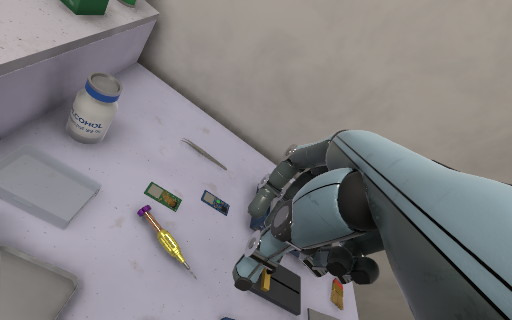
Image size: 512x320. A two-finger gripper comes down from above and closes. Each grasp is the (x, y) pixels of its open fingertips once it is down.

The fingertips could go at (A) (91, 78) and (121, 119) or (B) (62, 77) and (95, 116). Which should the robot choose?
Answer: A

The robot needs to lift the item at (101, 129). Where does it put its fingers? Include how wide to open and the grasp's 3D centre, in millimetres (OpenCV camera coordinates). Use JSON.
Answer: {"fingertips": [[71, 89], [122, 110]], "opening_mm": 66, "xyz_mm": [-222, -84, 362]}

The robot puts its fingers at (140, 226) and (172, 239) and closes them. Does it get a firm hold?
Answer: No

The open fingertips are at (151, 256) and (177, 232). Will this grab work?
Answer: Yes

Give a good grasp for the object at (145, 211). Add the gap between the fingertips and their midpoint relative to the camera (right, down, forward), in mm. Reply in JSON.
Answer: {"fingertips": [[155, 251], [174, 236]], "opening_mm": 38, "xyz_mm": [-133, 122, 377]}

